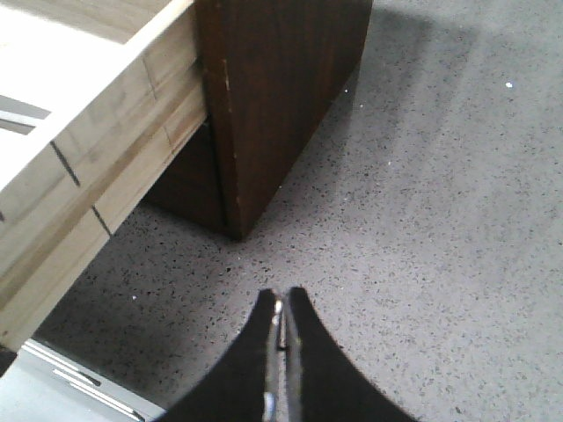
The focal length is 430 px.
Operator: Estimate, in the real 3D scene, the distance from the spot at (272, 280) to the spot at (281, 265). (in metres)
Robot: Approximately 0.014 metres.
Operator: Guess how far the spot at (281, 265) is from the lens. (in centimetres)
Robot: 30.3 centimetres.
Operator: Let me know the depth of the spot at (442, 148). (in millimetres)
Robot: 373 millimetres or so.
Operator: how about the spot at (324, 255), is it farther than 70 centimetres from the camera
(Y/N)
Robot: N
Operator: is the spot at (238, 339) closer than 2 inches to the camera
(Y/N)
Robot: N
